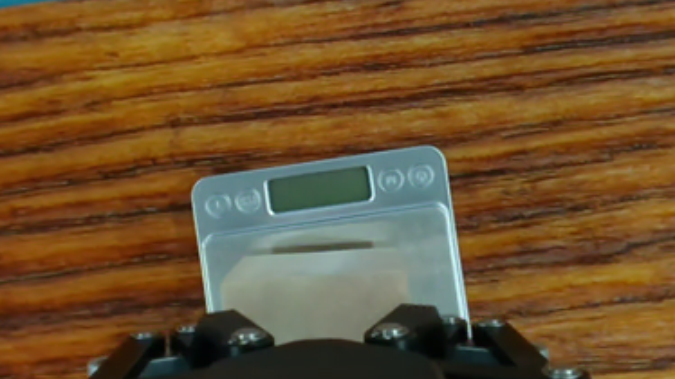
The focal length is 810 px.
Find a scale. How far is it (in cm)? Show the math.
Position in the image: (327, 237)
Edges: (203, 269), (455, 233)
Apparent size = √((455 - 203)² + (269 - 233)²) = 255 px
True size ≈ 10.4 cm
Distance from the camera = focal length · true size / apparent size = 810 · 10.4 / 255 = 33.0 cm
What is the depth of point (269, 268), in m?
0.33
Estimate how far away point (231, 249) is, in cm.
33.4
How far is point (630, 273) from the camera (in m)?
0.34
